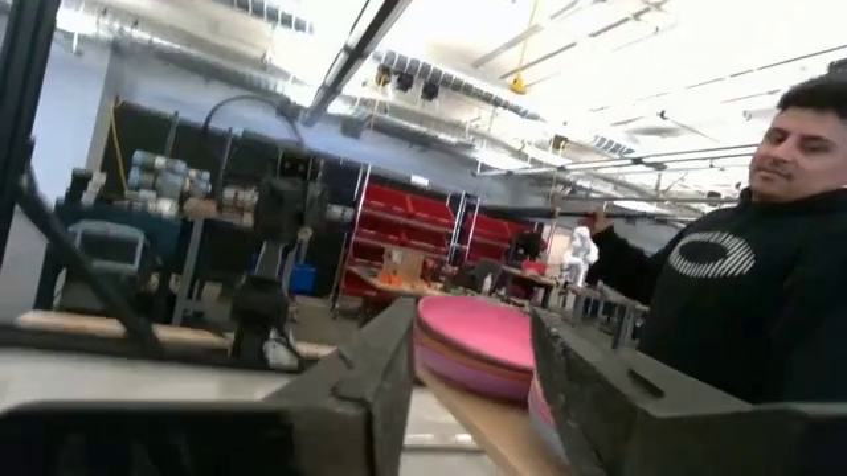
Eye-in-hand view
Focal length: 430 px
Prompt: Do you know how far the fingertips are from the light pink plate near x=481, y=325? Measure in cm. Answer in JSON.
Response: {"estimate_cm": 42.5}

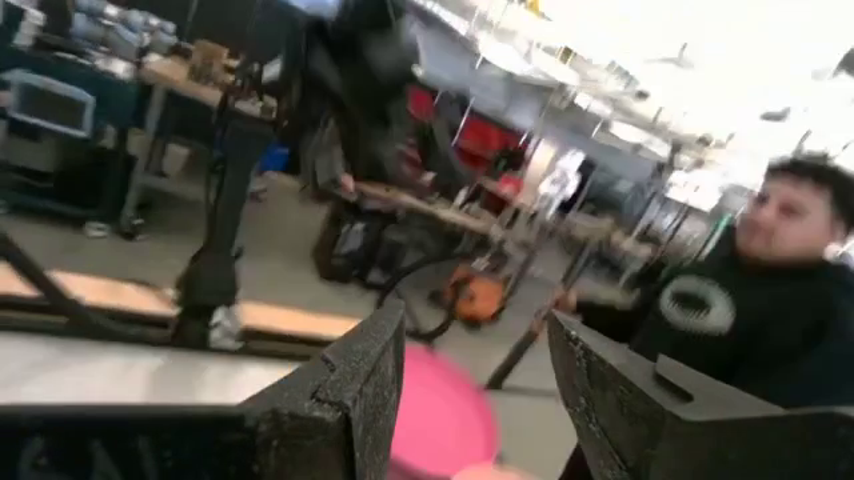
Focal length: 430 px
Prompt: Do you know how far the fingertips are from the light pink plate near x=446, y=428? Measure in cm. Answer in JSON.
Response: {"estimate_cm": 44.5}

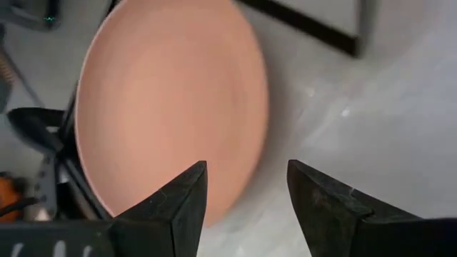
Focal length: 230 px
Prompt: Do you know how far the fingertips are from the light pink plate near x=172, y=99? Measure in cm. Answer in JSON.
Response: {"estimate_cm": 12.3}

